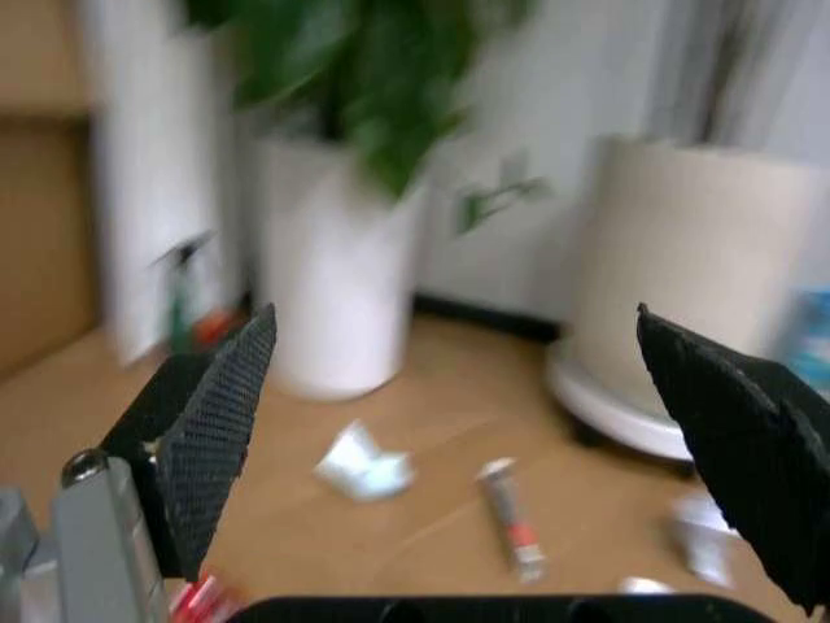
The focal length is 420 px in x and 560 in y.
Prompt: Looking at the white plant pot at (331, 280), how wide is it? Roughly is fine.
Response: about 0.34 m

